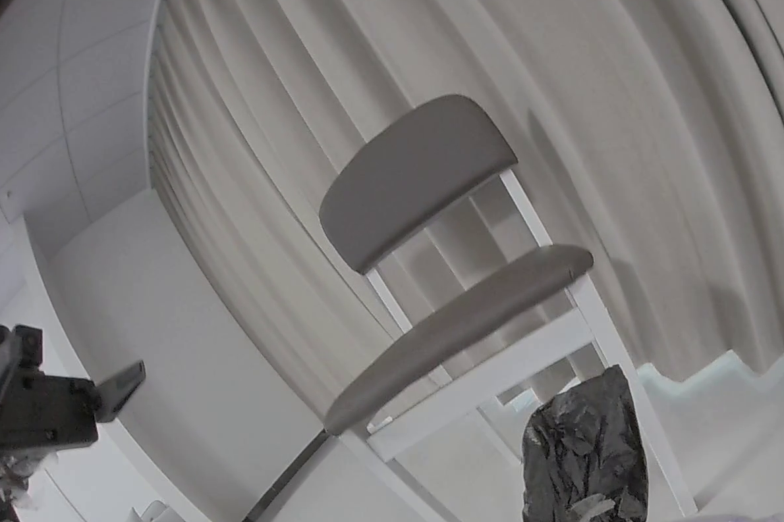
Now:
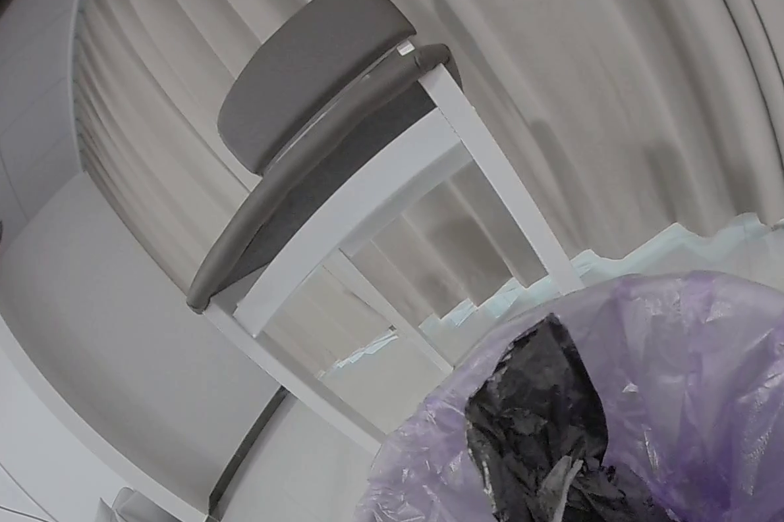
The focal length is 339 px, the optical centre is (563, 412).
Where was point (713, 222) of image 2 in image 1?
[766, 361]
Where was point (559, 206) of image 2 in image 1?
[627, 324]
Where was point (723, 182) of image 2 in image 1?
[777, 323]
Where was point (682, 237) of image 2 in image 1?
[735, 364]
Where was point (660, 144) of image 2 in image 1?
[726, 288]
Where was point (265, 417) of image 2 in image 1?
[307, 454]
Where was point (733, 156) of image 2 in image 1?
out of view
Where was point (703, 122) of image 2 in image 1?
[765, 271]
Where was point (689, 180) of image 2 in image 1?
[750, 325]
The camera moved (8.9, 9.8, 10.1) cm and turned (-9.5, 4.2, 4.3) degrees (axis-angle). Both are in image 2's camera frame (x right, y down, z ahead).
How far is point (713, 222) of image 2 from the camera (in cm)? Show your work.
In image 1: (766, 361)
Lens distortion: too large to triangulate
Depth by eye ≈ 54.0 cm
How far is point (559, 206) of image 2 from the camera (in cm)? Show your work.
In image 1: (627, 324)
Lens distortion: too large to triangulate
Depth by eye ≈ 69.9 cm
